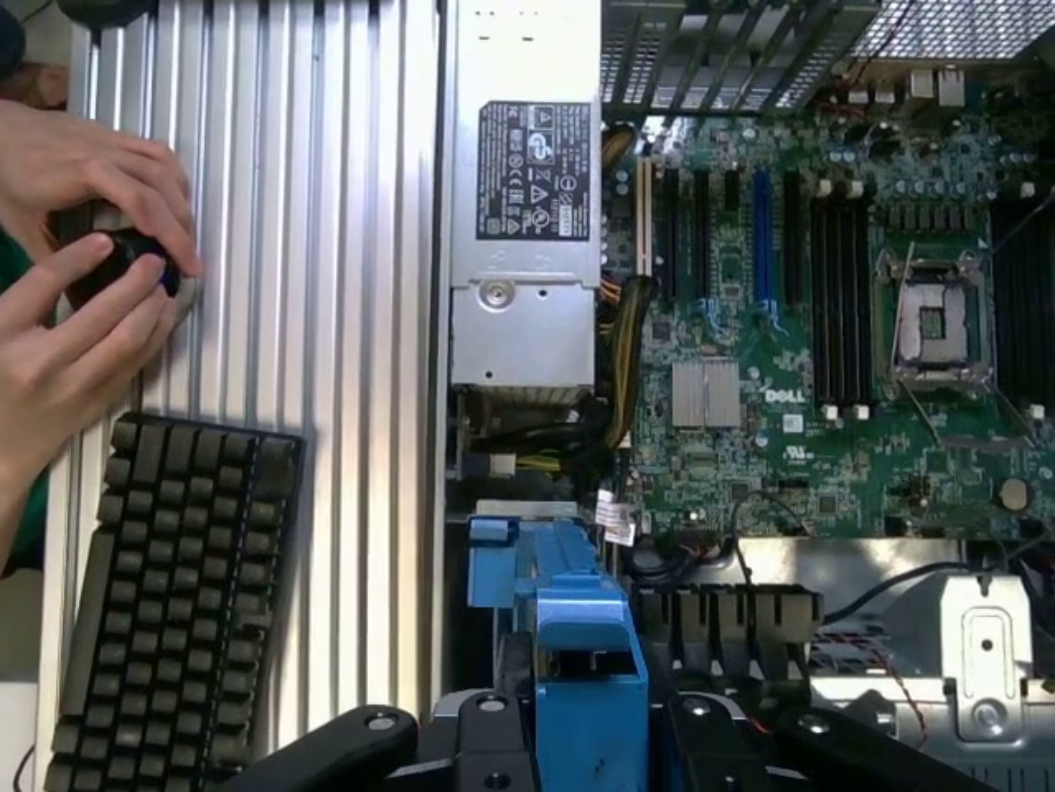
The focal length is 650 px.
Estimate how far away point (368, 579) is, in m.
0.442
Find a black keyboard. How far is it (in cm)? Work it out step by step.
Location: (200, 499)
Endpoints: (81, 597), (267, 632)
Apparent span = √((267 − 81)² + (632 − 597)²) = 189 px
Physical span ≈ 11.8 cm
Depth = focal length × physical span ÷ apparent span = 650 × 11.8 ÷ 189 = 40.6 cm
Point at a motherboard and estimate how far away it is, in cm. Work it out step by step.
Location: (848, 342)
Endpoints: (829, 109), (829, 535)
Apparent span = 535 − 109 = 426 px
Physical span ≈ 28.6 cm
Depth = focal length × physical span ÷ apparent span = 650 × 28.6 ÷ 426 = 43.6 cm
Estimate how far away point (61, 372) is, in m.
0.385
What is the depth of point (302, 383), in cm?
44.8
